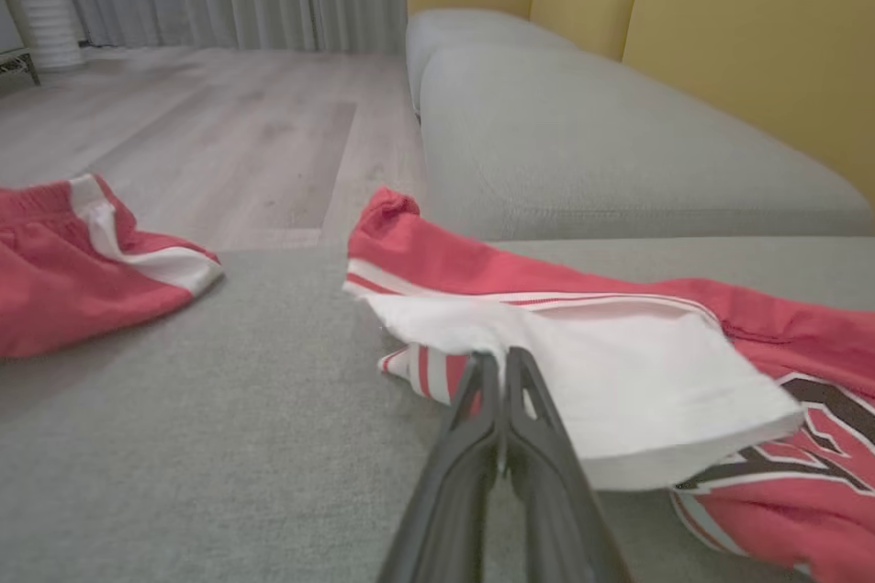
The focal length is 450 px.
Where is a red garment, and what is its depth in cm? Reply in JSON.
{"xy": [23, 259], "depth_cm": 18.3}
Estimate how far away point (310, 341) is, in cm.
21.9
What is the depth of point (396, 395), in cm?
19.3
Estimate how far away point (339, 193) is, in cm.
125.2
